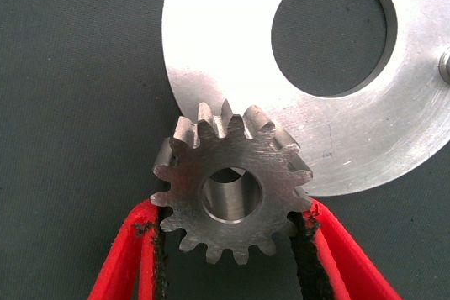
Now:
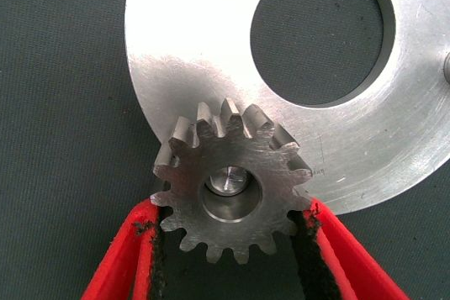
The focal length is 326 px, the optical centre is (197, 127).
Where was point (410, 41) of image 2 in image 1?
[410, 41]
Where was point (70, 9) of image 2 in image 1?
[113, 6]
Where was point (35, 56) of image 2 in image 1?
[80, 46]
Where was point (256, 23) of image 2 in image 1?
[276, 22]
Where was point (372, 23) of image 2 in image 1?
[377, 25]
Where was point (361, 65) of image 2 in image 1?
[366, 61]
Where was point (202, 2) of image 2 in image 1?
[230, 3]
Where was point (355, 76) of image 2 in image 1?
[361, 71]
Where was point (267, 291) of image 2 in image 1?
[277, 265]
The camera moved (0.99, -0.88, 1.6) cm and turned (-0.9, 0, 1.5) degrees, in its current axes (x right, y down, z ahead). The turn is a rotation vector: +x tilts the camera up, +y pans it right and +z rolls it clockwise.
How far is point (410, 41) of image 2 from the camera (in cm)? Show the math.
In image 1: (410, 41)
Lens distortion: small
Without the rotation = (410, 41) rotated by (0.9, 0, -1.5) degrees = (409, 30)
Parallax in y = 30 - 41 = -11 px
Pixels from centre = 30 - 127 = -97 px
Depth = (focal length × move down - pixels from centre × move ahead) / parallax = (326 × (-0.88) - (-97) × 1.6) / (-11) = (-286.88 - (-155.2)) / (-11) = -131.68 / (-11) = 12.0 cm
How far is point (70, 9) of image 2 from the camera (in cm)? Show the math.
In image 1: (113, 6)
Lens distortion: small
Without the rotation = (113, 6) rotated by (0.9, 0, -1.5) degrees = (109, 2)
Parallax in x = 109 - 70 = 39 px
Pixels from centre = 109 - 197 = -88 px
Depth = (focal length × move right - pixels from centre × move ahead) / parallax = (326 × 0.99 - (-88) × 1.6) / 39 = (322.74 - (-140.8)) / 39 = 463.54 / 39 = 11.9 cm
